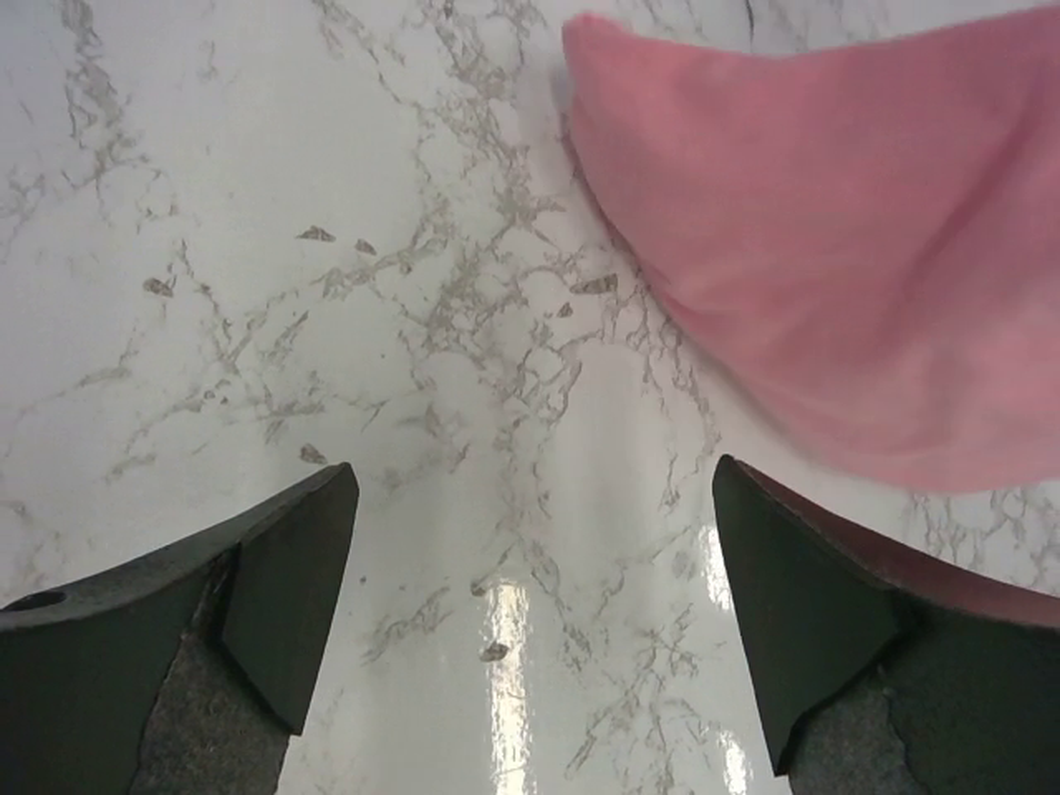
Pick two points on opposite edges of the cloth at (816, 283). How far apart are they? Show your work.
True span ≈ 17.1 cm
Edge pixels: (812, 53), (819, 455)
Span in pixels = √((819 - 812)² + (455 - 53)²) = 402 px
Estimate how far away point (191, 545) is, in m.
0.095
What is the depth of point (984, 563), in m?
0.349
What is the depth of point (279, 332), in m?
0.252
